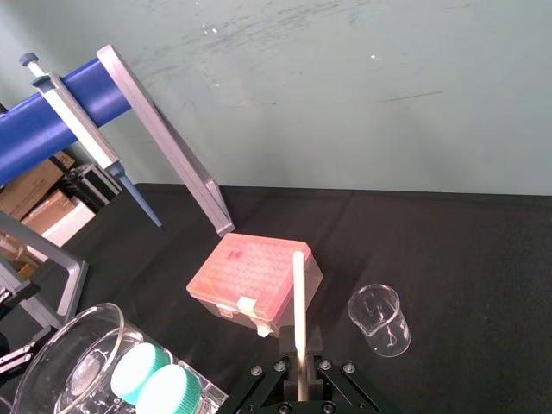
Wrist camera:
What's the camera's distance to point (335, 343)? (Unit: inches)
The distance between the lens and point (335, 343) is 12.0 in.
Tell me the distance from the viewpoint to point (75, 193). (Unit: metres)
Measured from the camera, point (75, 193) is 1.684 m away.
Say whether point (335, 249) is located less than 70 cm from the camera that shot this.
Yep
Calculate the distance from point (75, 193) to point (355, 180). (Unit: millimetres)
In the real scene, point (75, 193) and point (355, 180) are separated by 1472 mm, point to point.
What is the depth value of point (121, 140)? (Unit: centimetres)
Looking through the camera, point (121, 140) is about 135.9 cm away.
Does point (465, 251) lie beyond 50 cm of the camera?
Nope
